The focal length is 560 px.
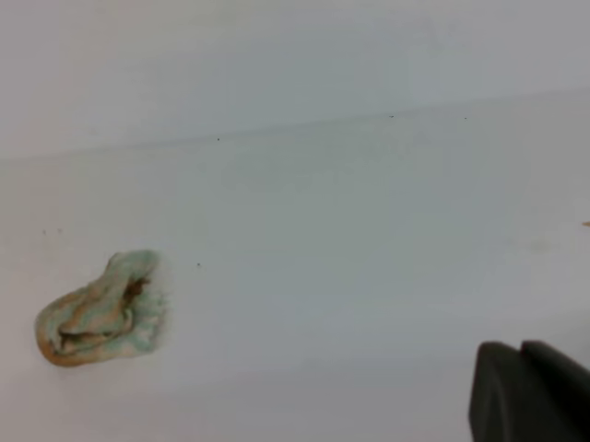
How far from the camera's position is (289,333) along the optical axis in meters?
0.34

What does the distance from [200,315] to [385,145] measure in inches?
9.54

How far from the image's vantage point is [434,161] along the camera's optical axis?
475mm

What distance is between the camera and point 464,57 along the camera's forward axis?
49.5cm

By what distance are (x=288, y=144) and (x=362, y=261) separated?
0.17 m

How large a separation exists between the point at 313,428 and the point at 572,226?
0.761ft

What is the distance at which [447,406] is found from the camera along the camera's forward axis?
29.8cm

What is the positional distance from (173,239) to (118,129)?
0.19 metres

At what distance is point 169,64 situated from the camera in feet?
1.70

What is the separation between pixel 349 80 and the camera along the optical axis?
515mm

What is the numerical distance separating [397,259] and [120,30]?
0.32 metres

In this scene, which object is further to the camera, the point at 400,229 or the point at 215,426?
the point at 400,229

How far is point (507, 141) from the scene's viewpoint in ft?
1.55

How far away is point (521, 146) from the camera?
46.4 cm

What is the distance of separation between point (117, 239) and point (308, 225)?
0.500 ft

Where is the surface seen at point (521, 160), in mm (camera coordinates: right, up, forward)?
(189, 61, 451)

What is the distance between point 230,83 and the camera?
20.66 inches

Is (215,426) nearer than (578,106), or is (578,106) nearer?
(215,426)

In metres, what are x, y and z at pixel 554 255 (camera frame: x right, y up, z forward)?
(0.178, -0.012, 0.373)

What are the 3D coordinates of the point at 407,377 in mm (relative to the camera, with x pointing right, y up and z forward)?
(69, -78, 315)

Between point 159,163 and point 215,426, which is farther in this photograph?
point 159,163
